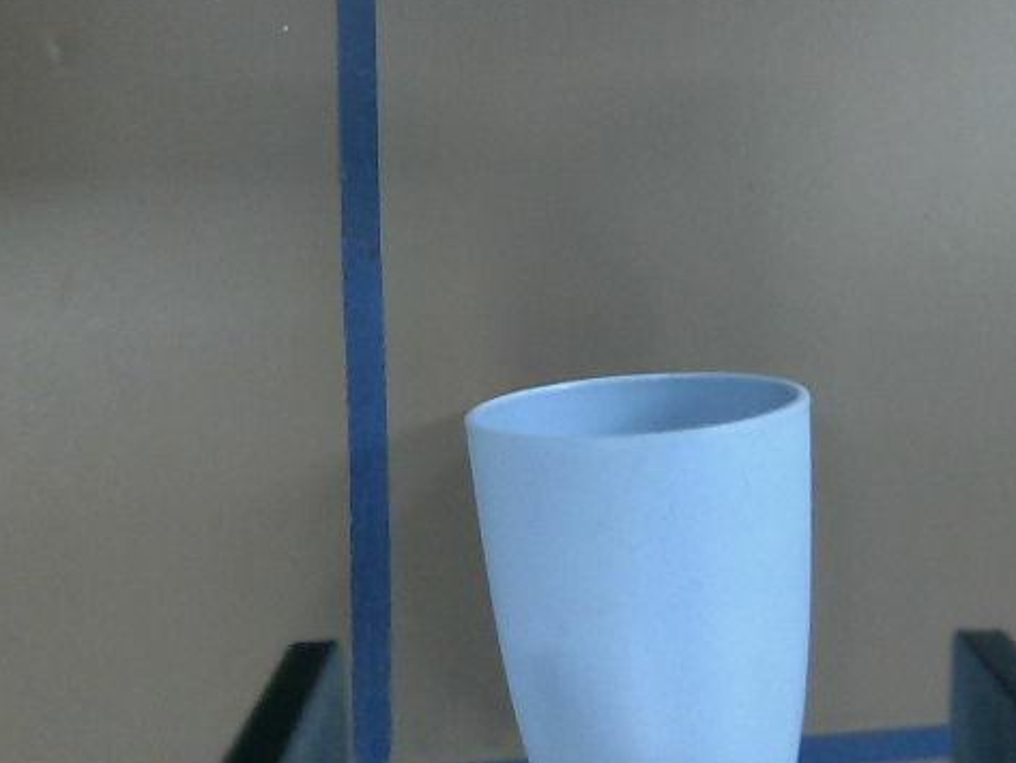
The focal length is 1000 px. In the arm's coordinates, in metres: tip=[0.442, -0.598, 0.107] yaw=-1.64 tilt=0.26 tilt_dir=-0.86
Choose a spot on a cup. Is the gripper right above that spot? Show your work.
Cup: at (645, 499)
Where the gripper would land: (581, 591)
Offset right in the image ≈ 0.012 m
Offset up in the image ≈ 0.020 m
Image right, in the arm's axes = (cos(yaw), sin(yaw)) = (cos(-1.64), sin(-1.64)) = (-0.069, -0.998)
Image up, in the arm's axes = (-sin(yaw), cos(yaw)) = (0.998, -0.069)
Move = offset right × image right + offset up × image up = 0.012 × (-0.069, -0.998) + 0.020 × (0.998, -0.069) = (0.019, -0.013) m
New position = tip + move = (0.442, -0.598) + (0.019, -0.013) = (0.461, -0.611) m
Length of the move = √(0.019² + (-0.013)²) = 0.023 m
Lined up (within 0.02 m)? 0.023 ≥ 0.02, so no
